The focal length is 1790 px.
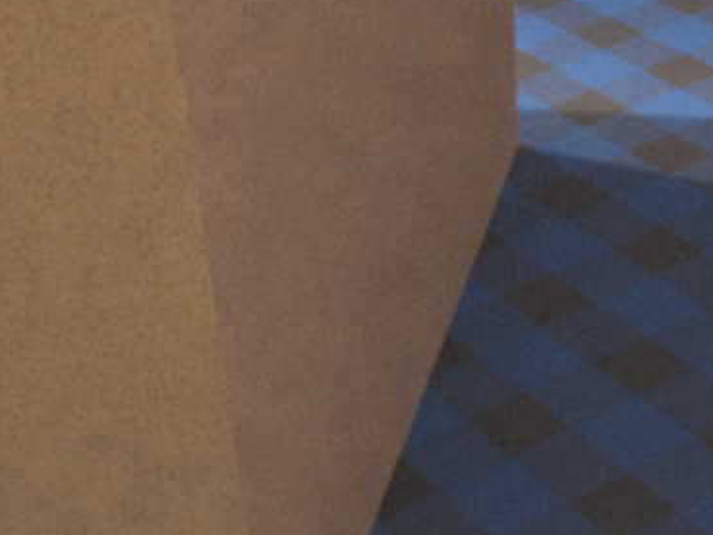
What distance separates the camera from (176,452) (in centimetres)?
37.5

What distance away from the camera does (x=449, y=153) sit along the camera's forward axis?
54.8cm

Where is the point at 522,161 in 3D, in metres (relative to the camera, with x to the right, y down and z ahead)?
(0.060, -0.039, 0.652)

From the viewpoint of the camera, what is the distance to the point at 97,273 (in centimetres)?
35.4

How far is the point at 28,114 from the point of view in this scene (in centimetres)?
33.7

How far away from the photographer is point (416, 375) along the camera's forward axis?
52.8 cm

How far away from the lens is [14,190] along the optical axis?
13.71 inches

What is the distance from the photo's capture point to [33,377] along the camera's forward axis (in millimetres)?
375

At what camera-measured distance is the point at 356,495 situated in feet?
1.54

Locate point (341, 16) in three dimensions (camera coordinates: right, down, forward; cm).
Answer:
(-0.4, -5.9, 42.1)

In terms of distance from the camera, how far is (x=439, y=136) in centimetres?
53.3
